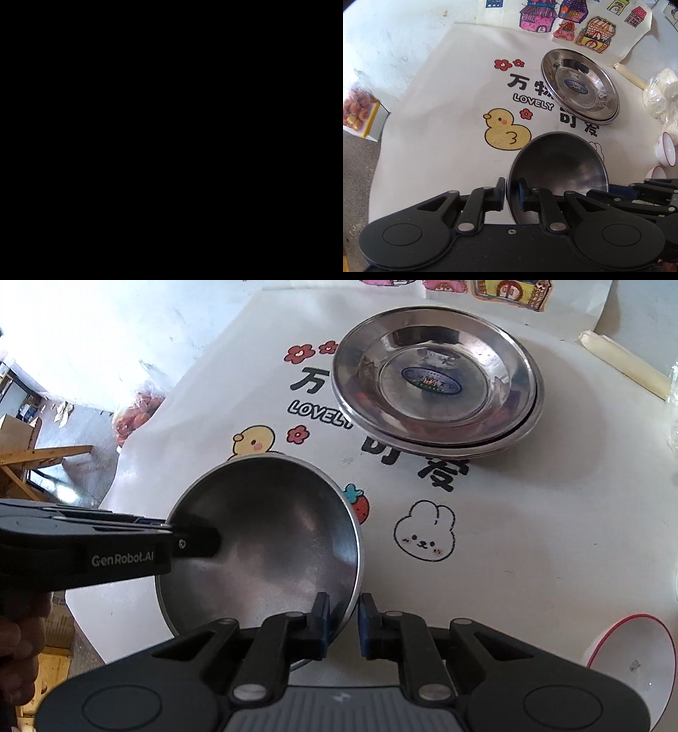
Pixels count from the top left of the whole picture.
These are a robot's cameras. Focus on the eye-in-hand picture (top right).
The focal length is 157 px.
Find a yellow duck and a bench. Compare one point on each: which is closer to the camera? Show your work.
Yellow duck: pixel (506, 132), depth ≈ 21.6 cm
Bench: pixel (437, 167), depth ≈ 18.2 cm
Compare the depths: 18.2 < 21.6
Closer to the camera: bench
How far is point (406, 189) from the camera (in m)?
0.164
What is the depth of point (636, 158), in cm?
24.8
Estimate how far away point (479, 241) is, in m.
0.051
